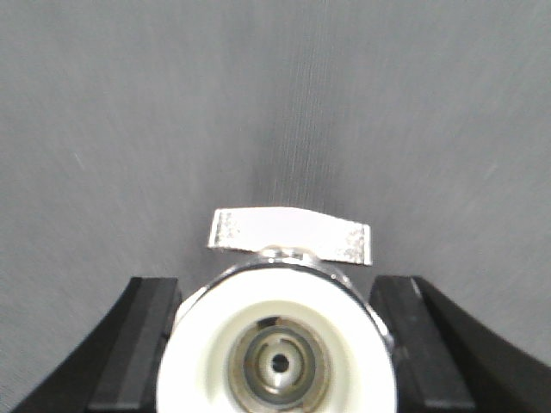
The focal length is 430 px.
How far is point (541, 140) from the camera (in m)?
0.278
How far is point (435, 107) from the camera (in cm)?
28.3
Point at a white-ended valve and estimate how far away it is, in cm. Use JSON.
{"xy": [280, 335], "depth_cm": 10.4}
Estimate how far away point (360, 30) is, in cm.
29.8
